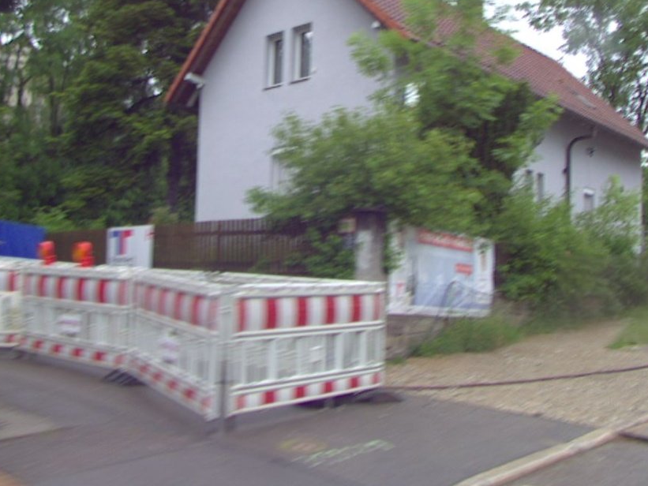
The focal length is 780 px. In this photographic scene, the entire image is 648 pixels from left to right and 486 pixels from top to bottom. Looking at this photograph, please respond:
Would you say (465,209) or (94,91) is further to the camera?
(94,91)

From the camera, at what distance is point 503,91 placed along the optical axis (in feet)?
42.2

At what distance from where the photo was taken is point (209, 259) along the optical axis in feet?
38.4

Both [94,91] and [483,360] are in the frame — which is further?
[94,91]

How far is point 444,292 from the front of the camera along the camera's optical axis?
11253 mm

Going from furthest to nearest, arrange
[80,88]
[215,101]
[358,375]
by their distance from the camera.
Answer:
1. [80,88]
2. [215,101]
3. [358,375]

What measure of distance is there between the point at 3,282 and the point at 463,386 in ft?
17.7

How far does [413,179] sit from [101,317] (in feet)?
13.7

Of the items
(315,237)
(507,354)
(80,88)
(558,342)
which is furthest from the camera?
(80,88)

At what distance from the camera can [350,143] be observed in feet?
32.3

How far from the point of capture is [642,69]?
4682 centimetres

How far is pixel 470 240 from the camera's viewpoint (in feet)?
34.1

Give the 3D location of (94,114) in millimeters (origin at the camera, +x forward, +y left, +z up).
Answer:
(21294, 6372, 3431)

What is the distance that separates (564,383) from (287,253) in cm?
391

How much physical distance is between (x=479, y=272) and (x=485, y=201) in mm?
1044

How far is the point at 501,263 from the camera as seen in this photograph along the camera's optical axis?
12.9m

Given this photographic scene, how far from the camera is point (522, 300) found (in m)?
13.6

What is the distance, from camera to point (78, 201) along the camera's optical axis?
21.3m

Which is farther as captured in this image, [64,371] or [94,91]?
[94,91]

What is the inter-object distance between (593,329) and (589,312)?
1.58 metres

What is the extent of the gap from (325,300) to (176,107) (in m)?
13.4

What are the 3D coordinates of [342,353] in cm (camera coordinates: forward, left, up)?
(745, -17, -101)

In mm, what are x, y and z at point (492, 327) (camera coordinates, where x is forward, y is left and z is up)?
(11390, -2370, -1164)
